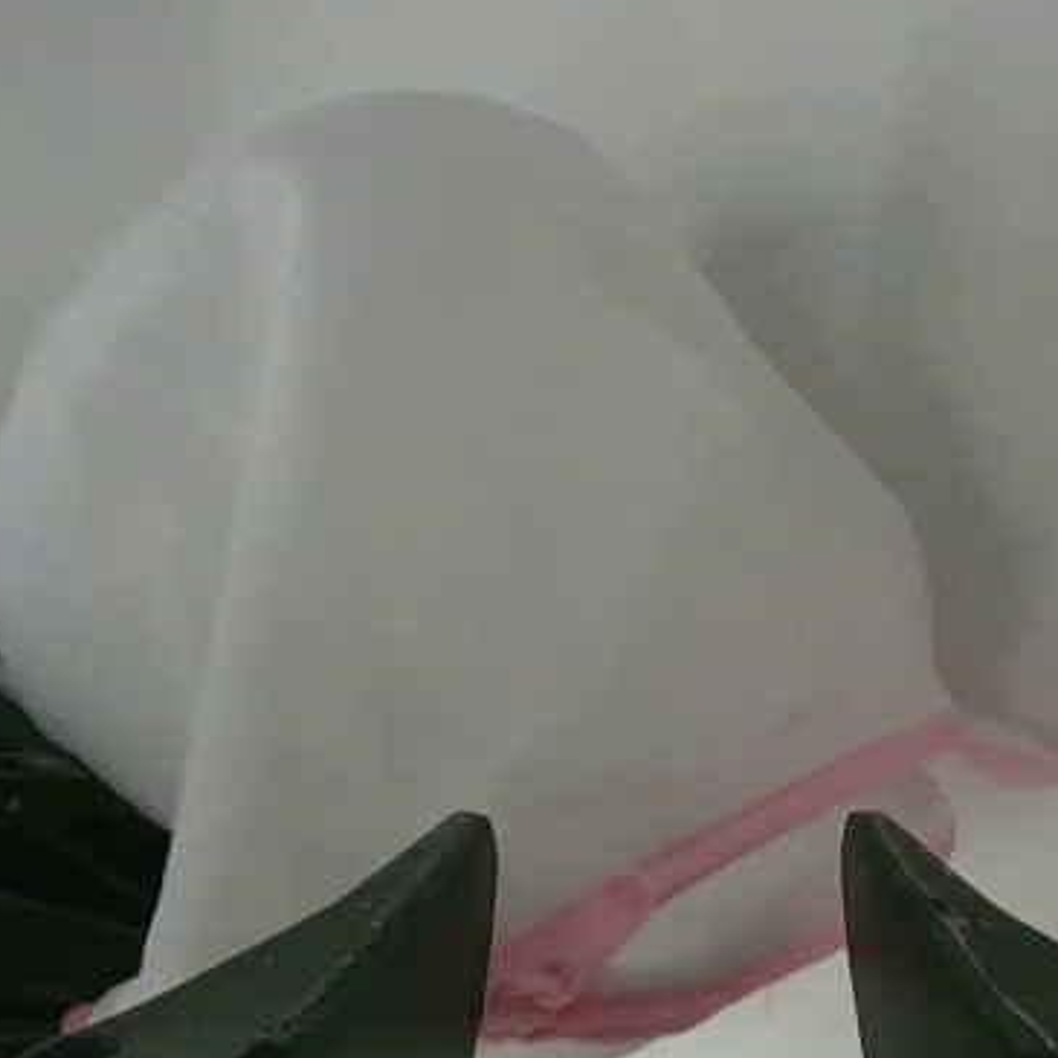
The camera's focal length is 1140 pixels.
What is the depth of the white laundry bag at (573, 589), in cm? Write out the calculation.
Real span ≈ 14.2 cm
Endpoints: (494, 107), (647, 1039)
Apparent span = √((647 - 494)² + (1039 - 107)²) = 944 px
Depth = focal length · real span / apparent span = 1140 · 14.2 / 944 = 17.1 cm
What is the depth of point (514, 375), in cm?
16.5
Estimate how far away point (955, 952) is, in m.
0.097
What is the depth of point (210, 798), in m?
0.160
